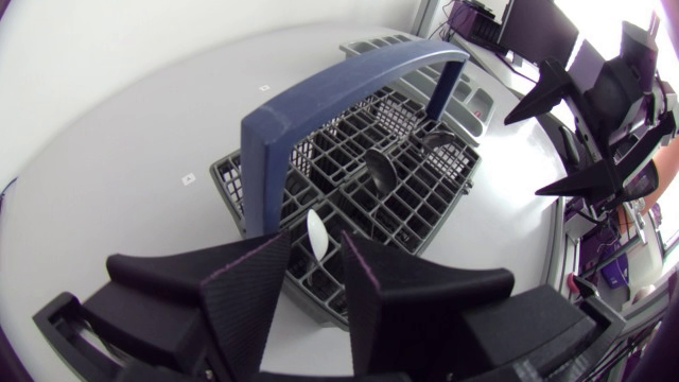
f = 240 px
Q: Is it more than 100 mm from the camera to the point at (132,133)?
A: yes
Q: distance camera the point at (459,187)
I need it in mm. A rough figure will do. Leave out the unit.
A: 187
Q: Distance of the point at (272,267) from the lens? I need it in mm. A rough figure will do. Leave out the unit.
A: 84
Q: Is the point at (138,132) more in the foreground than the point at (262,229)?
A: no
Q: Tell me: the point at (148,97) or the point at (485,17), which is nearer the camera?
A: point at (148,97)
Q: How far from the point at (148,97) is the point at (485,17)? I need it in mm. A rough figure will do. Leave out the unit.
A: 1525
